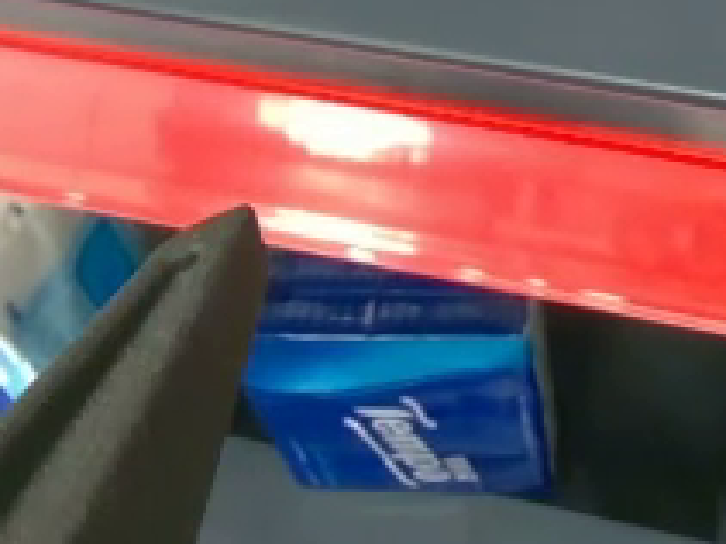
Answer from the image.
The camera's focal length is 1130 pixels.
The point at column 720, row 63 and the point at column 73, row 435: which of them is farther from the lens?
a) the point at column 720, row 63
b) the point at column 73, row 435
a) the point at column 720, row 63

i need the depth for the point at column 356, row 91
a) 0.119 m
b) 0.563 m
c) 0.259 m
c) 0.259 m

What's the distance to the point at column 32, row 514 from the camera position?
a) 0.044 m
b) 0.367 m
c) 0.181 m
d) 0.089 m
d) 0.089 m

